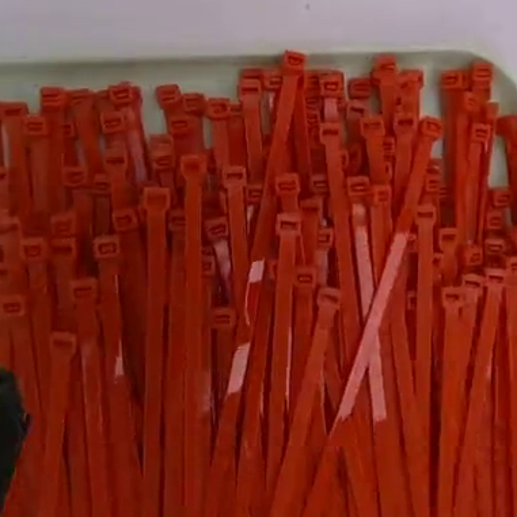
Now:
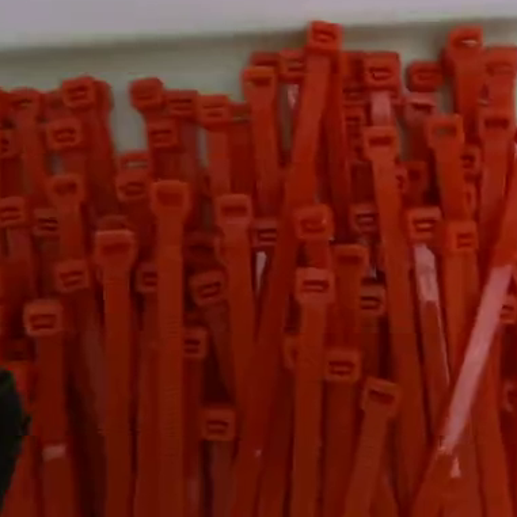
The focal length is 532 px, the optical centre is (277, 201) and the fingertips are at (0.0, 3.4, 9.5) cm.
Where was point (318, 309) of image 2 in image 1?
[290, 240]
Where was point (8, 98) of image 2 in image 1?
[71, 96]
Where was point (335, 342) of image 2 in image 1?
[301, 262]
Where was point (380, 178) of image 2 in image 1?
[330, 157]
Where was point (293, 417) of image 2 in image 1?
[273, 312]
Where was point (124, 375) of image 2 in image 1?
[161, 285]
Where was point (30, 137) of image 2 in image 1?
[86, 124]
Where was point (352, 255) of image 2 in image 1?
[312, 207]
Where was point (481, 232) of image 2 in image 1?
[394, 194]
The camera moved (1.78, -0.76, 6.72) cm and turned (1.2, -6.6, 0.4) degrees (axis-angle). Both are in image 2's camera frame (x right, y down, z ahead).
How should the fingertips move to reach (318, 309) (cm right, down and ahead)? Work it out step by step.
Match in image 1: (290, 240)
Lens distortion: small
Corrected for the turn = (290, 240) rotated by (-1.2, 6.6, -0.4) degrees = (352, 251)
Disparity in y = 251 - 309 = -58 px
Pixels from centre = 251 - 201 = 50 px
Depth = (focal length · move down - pixels from centre · move ahead) / disparity = (532 · (-0.76) - 50 · 6.72) / (-58) = (-404.32 - 336) / (-58) = -740.32 / (-58) = 12.8 cm
Right of the camera = (x - centre x) · depth / focal length = (318 - 277) · 12.8 / 532 = 1.0 cm
Down from the camera = (y - centre y) · depth / focal length = (309 - 201) · 12.8 / 532 = 2.6 cm
Offset = (right, down, depth) - fingertips = (1.0, 2.6, 12.8) - (0.0, 3.4, 9.5) = (1.0, -0.8, 3.3) cm
Between the fingers? no
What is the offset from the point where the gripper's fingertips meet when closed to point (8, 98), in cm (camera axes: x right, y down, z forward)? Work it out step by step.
Match in image 1: (71, 96)
Lens distortion: small
Corrected for the turn = (71, 96) rotated by (-1.2, 6.6, -0.4) degrees = (139, 112)
Disparity in x = 139 - 8 = 131 px
Pixels from centre = 139 - 277 = -138 px
Depth = (focal length · move right - pixels from centre · move ahead) / disparity = (532 · 1.78 - (-138) · 6.72) / 131 = (946.96 - (-927.36)) / 131 = 1874.32 / 131 = 14.3 cm
Right of the camera = (x - centre x) · depth / focal length = (8 - 277) · 14.3 / 532 = -7.2 cm
Down from the camera = (y - centre y) · depth / focal length = (98 - 201) · 14.3 / 532 = -2.8 cm
Offset = (right, down, depth) - fingertips = (-7.2, -2.8, 14.3) - (0.0, 3.4, 9.5) = (-7.2, -6.2, 4.8) cm
Between the fingers? no
